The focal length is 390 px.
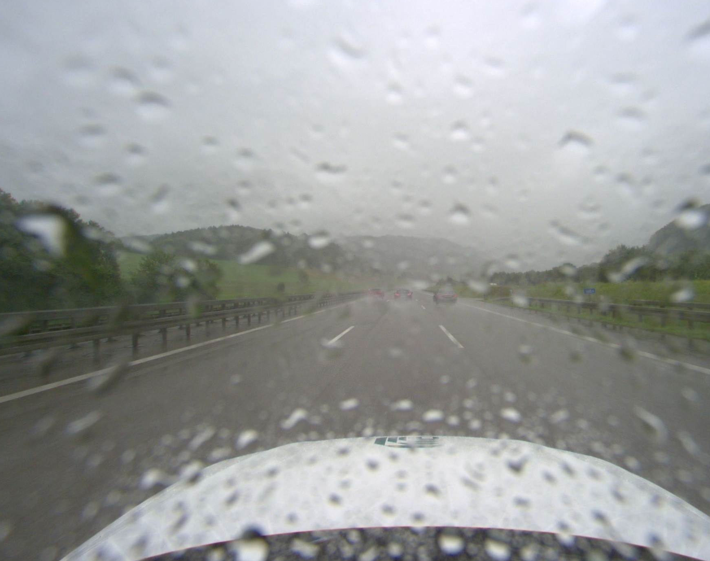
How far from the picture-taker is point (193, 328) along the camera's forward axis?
1453cm

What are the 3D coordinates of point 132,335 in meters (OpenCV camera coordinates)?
(-5.97, 1.50, 11.64)

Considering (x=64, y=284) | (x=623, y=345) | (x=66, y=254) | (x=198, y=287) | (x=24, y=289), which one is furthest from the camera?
(x=198, y=287)

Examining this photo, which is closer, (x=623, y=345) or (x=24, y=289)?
(x=623, y=345)

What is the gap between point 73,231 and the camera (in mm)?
85492

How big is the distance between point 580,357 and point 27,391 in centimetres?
1910

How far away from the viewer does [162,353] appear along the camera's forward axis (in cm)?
1007

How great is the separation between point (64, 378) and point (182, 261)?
189 feet

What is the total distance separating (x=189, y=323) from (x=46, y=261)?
111ft

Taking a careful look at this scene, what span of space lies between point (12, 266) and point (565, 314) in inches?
1504

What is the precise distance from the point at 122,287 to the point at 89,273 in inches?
170

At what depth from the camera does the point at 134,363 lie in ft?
29.5

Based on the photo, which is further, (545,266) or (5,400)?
(545,266)

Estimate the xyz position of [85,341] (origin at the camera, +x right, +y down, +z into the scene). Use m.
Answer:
(-5.84, 1.34, 9.51)

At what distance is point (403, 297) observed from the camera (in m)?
37.6

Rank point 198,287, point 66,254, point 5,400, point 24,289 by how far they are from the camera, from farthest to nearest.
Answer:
point 198,287 → point 66,254 → point 24,289 → point 5,400

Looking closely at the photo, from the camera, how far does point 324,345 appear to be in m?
10.8

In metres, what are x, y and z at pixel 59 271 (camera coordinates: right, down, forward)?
(-25.60, -0.72, 38.33)

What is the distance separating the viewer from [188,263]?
62.2 m

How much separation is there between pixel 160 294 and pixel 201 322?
42.7m

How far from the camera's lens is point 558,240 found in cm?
1854

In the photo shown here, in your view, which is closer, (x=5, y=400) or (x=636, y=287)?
(x=5, y=400)

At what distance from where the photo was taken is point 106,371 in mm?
8139
